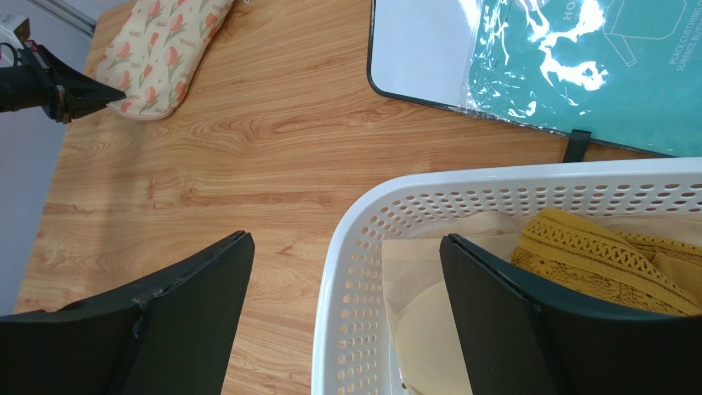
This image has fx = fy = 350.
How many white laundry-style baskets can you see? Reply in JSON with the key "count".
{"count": 1}

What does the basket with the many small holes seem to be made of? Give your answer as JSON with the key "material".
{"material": "plastic"}

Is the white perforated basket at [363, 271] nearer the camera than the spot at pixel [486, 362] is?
No.

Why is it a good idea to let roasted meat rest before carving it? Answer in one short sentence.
Resting helps the meat keep its juices when it is cut.

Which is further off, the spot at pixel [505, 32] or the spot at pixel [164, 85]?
The more distant is the spot at pixel [164, 85].

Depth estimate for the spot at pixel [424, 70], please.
33.7 cm.

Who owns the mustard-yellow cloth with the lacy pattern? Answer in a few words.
Can't tell from the photo.

